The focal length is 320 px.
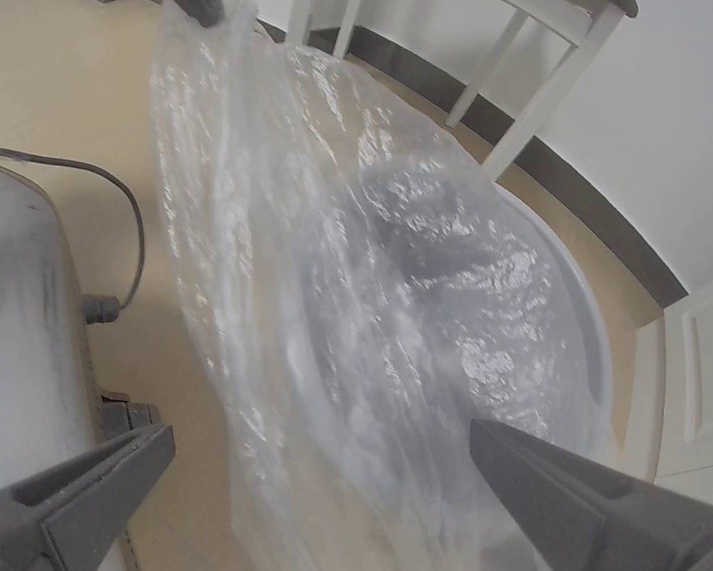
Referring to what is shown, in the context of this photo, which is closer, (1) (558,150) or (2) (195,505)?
(2) (195,505)

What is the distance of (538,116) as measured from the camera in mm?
364

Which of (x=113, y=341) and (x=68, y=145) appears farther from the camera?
(x=68, y=145)

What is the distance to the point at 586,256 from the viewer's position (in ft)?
2.283

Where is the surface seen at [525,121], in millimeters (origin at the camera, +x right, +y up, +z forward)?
(230, 213, 376)

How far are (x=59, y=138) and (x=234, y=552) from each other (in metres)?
0.666

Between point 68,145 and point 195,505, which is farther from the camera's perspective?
point 68,145

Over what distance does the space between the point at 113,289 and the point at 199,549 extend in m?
0.305

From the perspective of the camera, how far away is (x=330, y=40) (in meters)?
0.700

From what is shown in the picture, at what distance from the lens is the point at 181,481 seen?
0.265m

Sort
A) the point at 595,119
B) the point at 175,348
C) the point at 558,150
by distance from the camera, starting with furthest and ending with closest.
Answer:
the point at 558,150 > the point at 595,119 > the point at 175,348

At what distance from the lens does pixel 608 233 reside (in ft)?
2.427

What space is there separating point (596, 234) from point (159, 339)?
1.000 metres

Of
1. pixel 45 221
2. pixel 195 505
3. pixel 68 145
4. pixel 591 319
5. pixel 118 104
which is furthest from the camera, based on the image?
pixel 118 104

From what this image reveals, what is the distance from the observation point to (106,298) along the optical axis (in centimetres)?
23.1

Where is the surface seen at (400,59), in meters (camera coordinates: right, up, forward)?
(0.135, 0.609, 0.758)

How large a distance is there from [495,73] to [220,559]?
1010 mm

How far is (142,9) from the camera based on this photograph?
664 mm

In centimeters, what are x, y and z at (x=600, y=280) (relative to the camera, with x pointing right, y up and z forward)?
(58.2, 0.5, 67.2)

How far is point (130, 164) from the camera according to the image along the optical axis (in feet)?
1.329

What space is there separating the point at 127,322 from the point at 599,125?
980 millimetres

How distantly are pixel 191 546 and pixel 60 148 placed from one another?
605 millimetres

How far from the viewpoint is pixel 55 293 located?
11.9 centimetres
